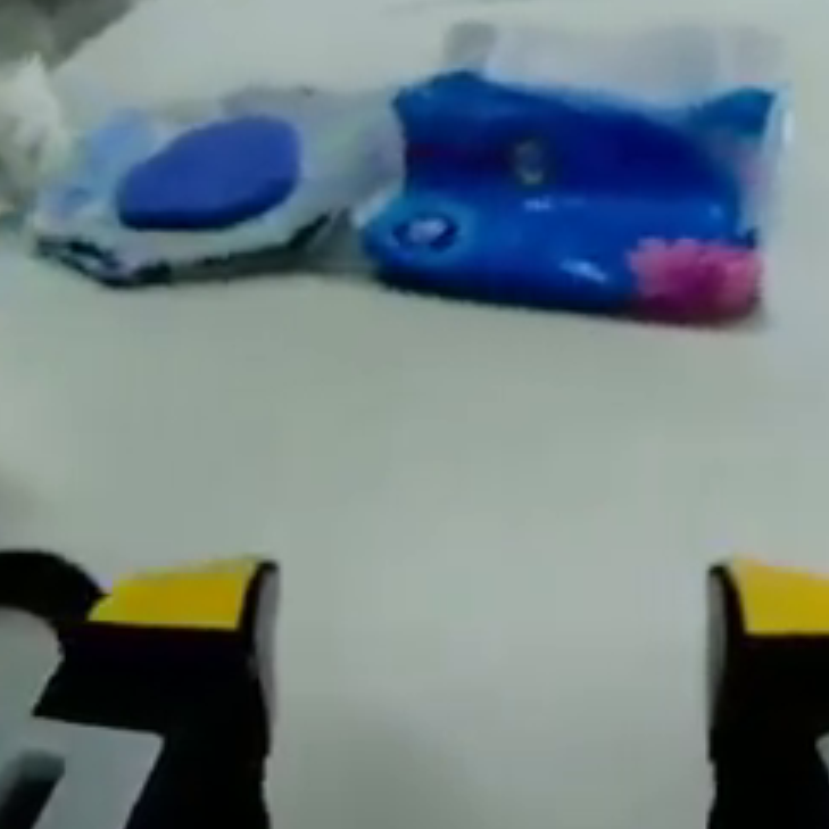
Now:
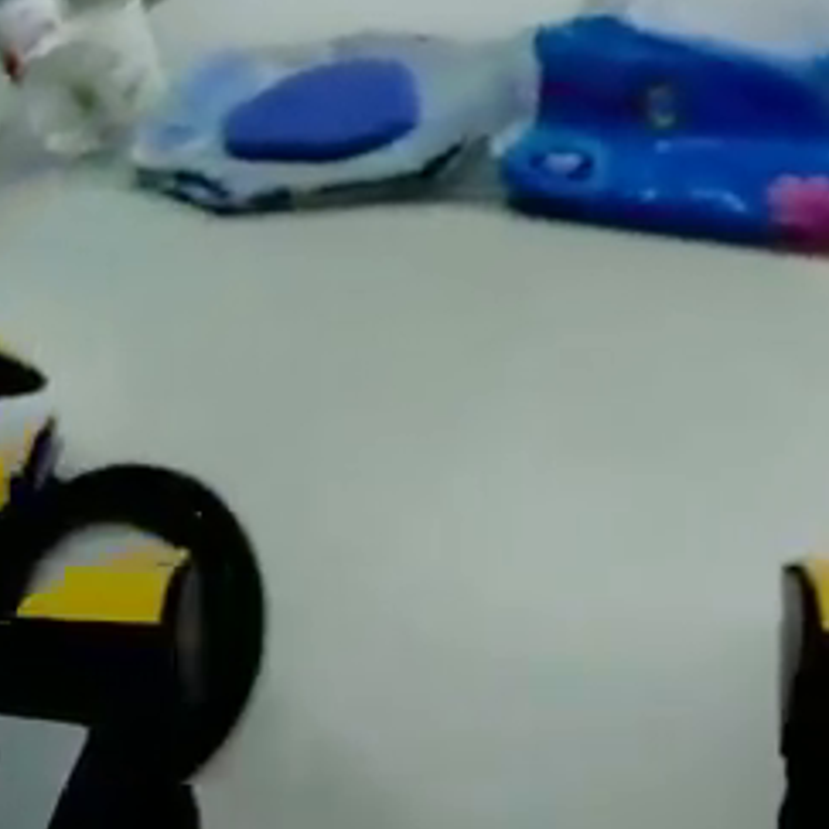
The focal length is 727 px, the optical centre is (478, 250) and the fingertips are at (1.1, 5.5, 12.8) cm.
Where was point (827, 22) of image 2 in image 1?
[707, 63]
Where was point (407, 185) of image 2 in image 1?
[278, 258]
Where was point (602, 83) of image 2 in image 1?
[465, 143]
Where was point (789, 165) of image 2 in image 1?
[659, 225]
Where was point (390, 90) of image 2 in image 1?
[276, 148]
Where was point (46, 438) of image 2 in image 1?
out of view
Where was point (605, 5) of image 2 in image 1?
[464, 60]
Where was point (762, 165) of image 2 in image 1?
[632, 225]
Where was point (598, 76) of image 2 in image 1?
[461, 136]
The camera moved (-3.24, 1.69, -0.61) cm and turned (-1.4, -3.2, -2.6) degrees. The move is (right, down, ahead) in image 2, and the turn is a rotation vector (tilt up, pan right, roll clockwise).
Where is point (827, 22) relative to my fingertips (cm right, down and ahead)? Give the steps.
In image 1: (707, 63)
Lens distortion: too large to triangulate
Estimated depth ≈ 22.0 cm
Right of the camera ≈ 12.0 cm
Down from the camera ≈ -7.8 cm
From the fingertips = (right, down, depth) − fingertips = (12.0, -7.8, 22.0) − (1.1, 5.5, 12.8) = (10.9, -13.3, 9.2) cm
Is that point where the fingertips would close? no
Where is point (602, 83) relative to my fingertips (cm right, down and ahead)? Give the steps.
In image 1: (465, 143)
Lens distortion: small
Without the rotation = (465, 143) rotated by (1.4, 3.2, 2.6) degrees = (511, 125)
Shift in x = 511 − 602 = -91 px
Pixels from centre = 511 − 478 = 33 px
Depth = (focal length × move right − pixels from centre × move ahead) / shift = (727 × (-3.24) − 33 × (-0.61)) / (-91) = (-2355.48 − (-20.13)) / (-91) = -2335.35 / (-91) = 25.7 cm
Right of the camera ≈ 4.5 cm
Down from the camera ≈ -6.1 cm
From the fingertips = (right, down, depth) − fingertips = (4.5, -6.1, 25.7) − (1.1, 5.5, 12.8) = (3.4, -11.6, 12.9) cm
Is that point where the fingertips would close? no
